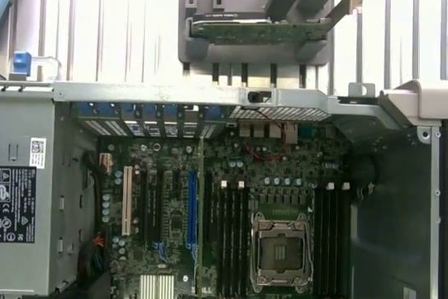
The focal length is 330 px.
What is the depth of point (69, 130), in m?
0.313
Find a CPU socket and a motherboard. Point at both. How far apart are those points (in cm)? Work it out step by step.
CPU socket: pixel (281, 253), depth ≈ 42.0 cm
Motherboard: pixel (234, 218), depth ≈ 42.1 cm
Difference across the image ≈ 7.6 cm
Depth difference = 42.1 - 42.0 = 0.1 cm
Total distance = sqrt(difference across the image^2 + depth difference^2) = sqrt(7.6^2 + 0.1^2) = 7.6 cm
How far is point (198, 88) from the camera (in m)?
0.273
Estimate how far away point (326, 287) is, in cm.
41.9
